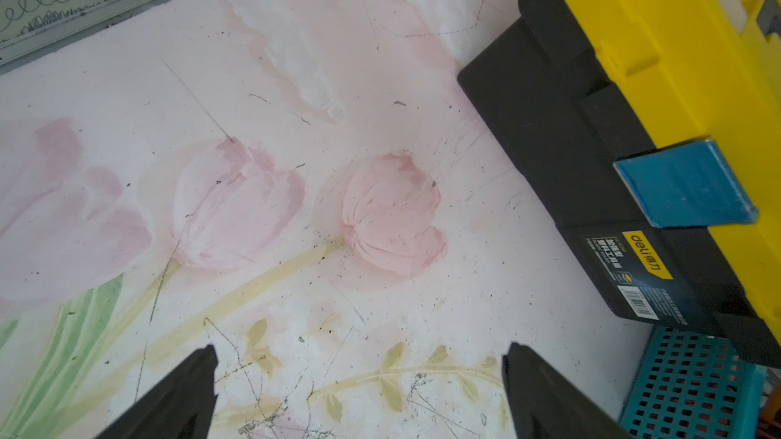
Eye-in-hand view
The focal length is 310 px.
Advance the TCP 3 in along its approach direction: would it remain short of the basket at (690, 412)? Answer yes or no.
yes

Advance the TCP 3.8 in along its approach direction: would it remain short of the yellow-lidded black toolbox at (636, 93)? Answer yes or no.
yes

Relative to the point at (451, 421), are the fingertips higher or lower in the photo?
higher

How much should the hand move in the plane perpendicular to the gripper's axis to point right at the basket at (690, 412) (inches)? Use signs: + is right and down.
(+12.2, +8.5)

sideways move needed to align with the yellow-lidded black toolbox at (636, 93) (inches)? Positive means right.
+7.4

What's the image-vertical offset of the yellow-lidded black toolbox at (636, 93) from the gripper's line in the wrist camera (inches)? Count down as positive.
-2.0

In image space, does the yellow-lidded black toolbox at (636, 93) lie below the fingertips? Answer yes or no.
no

